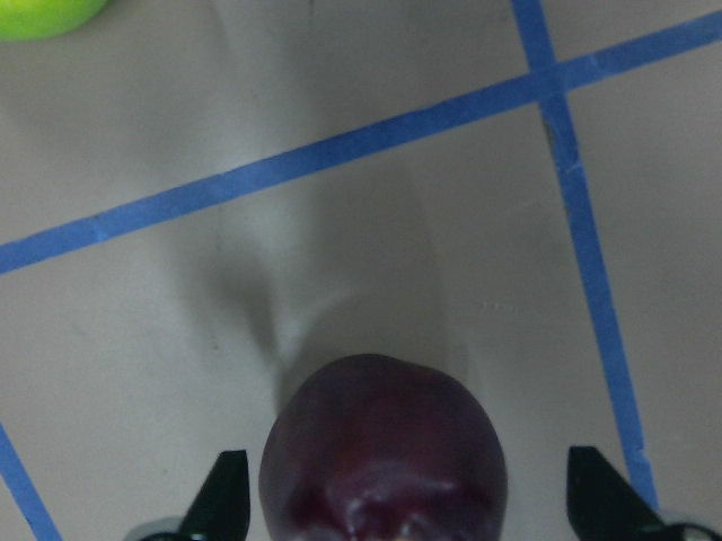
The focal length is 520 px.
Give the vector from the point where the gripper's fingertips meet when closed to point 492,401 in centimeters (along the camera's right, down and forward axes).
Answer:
(3.9, -0.6, 4.9)

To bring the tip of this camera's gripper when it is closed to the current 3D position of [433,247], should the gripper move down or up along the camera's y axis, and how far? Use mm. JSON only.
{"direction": "up", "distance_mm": 67}

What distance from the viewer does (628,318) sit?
20.5cm

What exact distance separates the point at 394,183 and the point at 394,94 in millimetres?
31

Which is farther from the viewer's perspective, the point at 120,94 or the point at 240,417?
the point at 240,417

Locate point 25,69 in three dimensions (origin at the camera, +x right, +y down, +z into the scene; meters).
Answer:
(-0.113, -0.068, 0.173)

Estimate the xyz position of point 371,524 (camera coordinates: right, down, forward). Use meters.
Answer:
(0.002, 0.063, 0.131)

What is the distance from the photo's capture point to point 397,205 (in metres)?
0.190

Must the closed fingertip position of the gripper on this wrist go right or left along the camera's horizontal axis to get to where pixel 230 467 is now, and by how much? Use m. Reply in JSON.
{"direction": "left", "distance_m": 0.047}

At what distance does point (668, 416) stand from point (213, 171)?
205 millimetres

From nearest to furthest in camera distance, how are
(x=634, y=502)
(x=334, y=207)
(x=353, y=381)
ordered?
(x=634, y=502) → (x=353, y=381) → (x=334, y=207)

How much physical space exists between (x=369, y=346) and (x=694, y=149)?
141 mm

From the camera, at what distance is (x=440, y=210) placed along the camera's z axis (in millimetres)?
192

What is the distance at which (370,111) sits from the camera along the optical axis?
18.3 centimetres

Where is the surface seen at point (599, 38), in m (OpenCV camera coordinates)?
(0.082, -0.082, 0.182)

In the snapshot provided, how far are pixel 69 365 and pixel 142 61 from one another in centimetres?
11.3

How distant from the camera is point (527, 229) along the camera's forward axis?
0.640 ft

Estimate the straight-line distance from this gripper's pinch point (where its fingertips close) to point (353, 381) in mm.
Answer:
28

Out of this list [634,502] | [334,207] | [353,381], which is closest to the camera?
[634,502]

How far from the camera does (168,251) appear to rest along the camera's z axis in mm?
189

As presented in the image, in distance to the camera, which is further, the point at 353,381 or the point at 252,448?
the point at 252,448

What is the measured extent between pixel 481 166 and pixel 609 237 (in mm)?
57

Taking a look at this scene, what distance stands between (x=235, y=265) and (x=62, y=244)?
2.39 inches

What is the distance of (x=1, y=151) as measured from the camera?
178 mm

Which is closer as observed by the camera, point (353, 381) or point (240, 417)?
point (353, 381)

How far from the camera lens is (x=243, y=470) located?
0.463 ft

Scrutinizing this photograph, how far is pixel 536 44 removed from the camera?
0.596ft
